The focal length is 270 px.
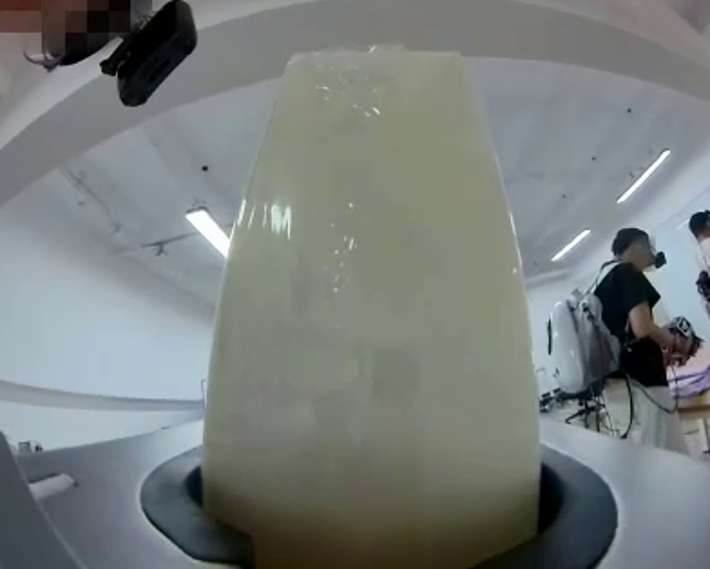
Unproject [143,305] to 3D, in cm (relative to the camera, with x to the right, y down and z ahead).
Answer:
(-284.7, 30.5, 323.8)

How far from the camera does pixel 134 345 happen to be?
2950 mm

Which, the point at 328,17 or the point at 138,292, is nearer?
the point at 328,17

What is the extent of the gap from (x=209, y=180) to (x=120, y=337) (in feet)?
7.04

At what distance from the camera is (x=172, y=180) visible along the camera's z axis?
2.52 metres

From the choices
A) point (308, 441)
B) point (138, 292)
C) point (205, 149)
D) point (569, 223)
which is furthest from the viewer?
point (569, 223)

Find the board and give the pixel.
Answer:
[374, 325]

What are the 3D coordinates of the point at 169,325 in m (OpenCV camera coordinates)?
(-2.765, 0.625, 3.692)

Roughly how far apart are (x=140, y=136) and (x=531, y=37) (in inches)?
115.48

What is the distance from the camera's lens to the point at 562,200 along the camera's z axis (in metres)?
4.36

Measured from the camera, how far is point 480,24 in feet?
2.05

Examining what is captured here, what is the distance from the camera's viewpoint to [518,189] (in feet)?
12.87

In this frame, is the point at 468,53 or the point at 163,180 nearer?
the point at 468,53

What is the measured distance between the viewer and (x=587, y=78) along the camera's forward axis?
206.6 centimetres

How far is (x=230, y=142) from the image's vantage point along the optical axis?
2318 mm

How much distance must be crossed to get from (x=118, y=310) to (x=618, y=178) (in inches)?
328.98

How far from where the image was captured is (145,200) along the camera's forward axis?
104.23 inches

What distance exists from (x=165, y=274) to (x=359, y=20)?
4.28 metres
